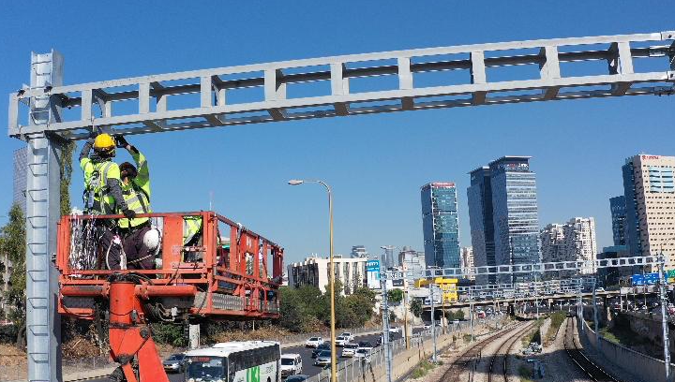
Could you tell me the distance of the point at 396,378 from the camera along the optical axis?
140 ft

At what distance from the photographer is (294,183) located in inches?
1047

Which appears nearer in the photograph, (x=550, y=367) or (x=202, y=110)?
(x=202, y=110)

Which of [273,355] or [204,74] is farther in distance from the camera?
[273,355]

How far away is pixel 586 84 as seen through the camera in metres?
8.30

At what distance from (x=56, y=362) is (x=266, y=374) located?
1113 inches

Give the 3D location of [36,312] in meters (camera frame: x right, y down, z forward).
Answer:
(-3.62, 1.46, 7.90)

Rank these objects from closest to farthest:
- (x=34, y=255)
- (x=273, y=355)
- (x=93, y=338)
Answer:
1. (x=34, y=255)
2. (x=93, y=338)
3. (x=273, y=355)

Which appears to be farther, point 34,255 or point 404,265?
point 404,265

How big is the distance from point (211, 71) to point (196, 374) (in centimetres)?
2385

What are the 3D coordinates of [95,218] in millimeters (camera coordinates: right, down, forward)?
(-3131, 360, 8529)

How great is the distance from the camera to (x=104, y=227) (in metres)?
8.73

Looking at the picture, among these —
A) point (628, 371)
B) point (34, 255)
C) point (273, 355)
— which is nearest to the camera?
point (34, 255)

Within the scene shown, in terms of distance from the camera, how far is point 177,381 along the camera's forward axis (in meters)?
40.0

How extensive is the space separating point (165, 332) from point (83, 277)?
59977 millimetres

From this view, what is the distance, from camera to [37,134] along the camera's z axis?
827cm

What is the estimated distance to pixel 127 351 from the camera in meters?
7.86

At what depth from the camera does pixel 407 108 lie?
343 inches

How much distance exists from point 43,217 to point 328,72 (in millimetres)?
4041

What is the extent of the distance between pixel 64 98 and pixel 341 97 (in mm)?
3621

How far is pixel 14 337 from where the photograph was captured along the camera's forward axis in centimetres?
5848

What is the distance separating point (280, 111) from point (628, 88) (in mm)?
4601

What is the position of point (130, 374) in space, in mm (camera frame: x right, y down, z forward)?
(-2487, 2218, 7861)
